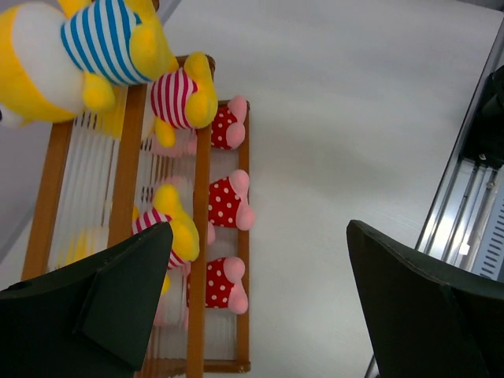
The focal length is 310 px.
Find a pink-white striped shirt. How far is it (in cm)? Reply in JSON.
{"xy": [172, 90], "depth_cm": 42.0}
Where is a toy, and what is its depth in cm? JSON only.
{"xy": [64, 61], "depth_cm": 28.8}
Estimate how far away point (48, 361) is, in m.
0.069
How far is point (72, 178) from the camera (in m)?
0.331
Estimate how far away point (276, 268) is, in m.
0.552
